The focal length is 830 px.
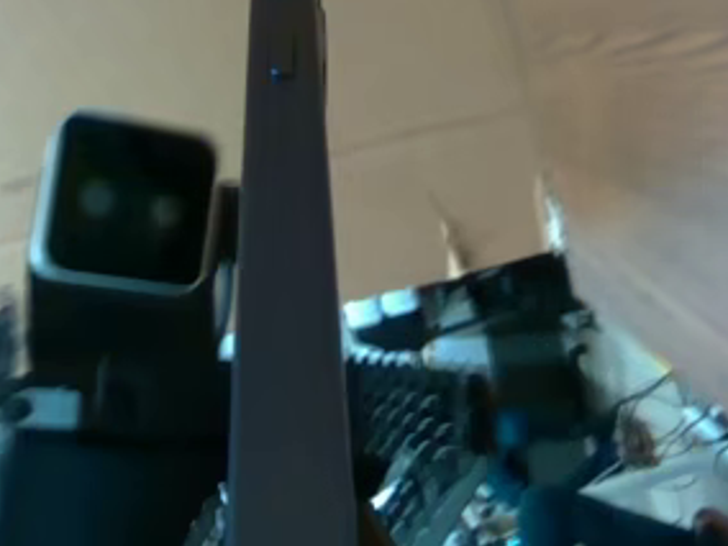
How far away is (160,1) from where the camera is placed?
73.6 cm

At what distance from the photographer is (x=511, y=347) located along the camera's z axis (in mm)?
4479

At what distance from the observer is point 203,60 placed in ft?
2.478

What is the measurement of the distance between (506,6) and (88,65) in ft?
1.282

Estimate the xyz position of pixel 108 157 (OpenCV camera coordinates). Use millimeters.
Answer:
(-63, -29, 202)

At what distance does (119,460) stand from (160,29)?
0.635 m

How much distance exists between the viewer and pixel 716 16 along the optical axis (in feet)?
1.435

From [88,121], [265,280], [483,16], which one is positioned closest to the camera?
[265,280]

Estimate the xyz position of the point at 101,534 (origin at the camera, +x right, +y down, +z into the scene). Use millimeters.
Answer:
(-56, 55, 175)

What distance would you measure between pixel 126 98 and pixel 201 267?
1.945ft

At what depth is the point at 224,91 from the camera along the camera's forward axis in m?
0.765

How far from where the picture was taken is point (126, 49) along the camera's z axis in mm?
741

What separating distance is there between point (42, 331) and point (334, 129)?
0.643m

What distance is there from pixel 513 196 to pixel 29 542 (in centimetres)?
73.7

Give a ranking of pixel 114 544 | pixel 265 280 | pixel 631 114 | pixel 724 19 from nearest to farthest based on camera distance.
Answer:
pixel 265 280, pixel 114 544, pixel 724 19, pixel 631 114

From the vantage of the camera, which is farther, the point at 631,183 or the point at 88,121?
the point at 631,183

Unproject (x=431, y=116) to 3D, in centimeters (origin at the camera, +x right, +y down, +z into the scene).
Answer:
(6.6, -15.5, 82.3)

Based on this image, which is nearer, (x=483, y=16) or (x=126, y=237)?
(x=126, y=237)

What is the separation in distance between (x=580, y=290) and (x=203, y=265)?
66.4 cm

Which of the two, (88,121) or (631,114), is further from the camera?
(631,114)

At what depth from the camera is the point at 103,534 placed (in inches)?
6.90

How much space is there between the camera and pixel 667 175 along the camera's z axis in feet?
1.825

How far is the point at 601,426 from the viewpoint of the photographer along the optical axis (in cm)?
358.9
